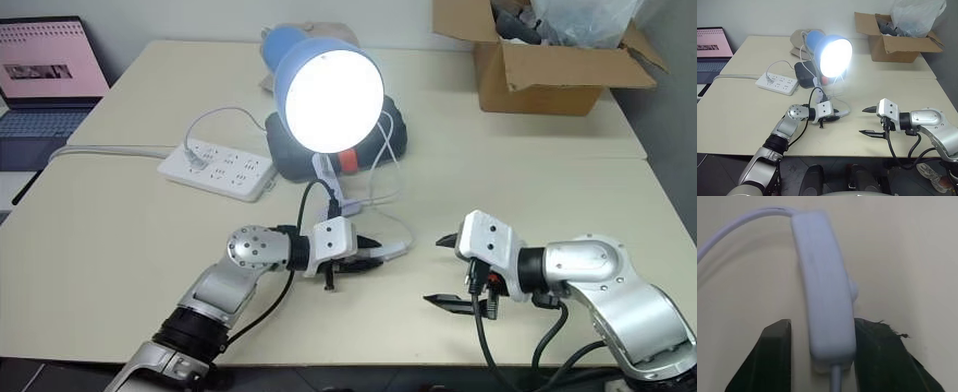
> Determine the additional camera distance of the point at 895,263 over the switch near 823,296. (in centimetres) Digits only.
3.7
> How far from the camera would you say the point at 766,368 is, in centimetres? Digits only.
7.1
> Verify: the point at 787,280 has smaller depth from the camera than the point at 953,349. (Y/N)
N
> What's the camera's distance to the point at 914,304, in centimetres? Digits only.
10.9
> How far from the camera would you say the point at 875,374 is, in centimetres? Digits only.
7.2
